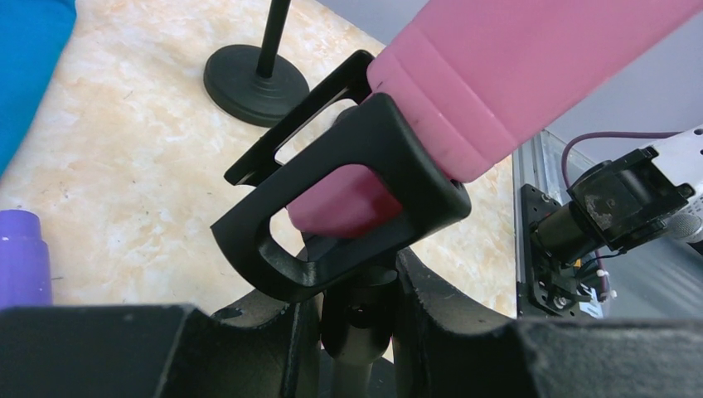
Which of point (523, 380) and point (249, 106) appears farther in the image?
point (249, 106)

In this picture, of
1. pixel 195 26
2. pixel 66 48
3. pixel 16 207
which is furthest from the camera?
pixel 195 26

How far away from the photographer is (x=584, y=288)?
0.449 metres

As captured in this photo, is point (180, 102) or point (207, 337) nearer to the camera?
point (207, 337)

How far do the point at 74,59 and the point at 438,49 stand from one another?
370 mm

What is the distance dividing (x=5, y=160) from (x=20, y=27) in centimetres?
12.7

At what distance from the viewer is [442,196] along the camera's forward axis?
66 mm

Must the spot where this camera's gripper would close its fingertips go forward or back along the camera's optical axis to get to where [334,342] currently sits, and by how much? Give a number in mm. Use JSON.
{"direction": "back", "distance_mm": 38}

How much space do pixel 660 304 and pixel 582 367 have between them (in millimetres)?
655

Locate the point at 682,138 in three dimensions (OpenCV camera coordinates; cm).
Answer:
(31.6, -5.8, 34.3)

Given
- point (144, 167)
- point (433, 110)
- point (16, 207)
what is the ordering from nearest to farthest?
point (433, 110) → point (16, 207) → point (144, 167)

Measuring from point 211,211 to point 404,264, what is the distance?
0.218m

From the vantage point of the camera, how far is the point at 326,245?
81 millimetres

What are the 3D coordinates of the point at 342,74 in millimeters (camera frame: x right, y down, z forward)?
(-3, -29, 84)

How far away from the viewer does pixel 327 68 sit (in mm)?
476

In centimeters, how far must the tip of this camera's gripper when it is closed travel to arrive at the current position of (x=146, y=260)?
17.4

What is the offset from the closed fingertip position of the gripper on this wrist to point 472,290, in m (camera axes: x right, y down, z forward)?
(0.118, 0.075, 0.217)

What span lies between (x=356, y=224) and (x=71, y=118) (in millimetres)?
307

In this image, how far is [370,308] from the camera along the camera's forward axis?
0.339ft

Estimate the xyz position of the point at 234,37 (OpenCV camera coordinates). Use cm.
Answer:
(-14.6, -19.1, 42.3)

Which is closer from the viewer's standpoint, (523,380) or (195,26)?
(523,380)

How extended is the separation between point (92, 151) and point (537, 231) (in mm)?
471

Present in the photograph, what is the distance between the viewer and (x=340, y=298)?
0.102 meters

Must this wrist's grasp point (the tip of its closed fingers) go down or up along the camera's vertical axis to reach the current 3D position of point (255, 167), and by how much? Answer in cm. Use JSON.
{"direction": "up", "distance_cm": 2.8}

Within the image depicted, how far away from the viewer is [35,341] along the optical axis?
3.2 cm

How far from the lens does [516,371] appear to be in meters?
0.036

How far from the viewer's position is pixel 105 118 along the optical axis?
0.950 ft
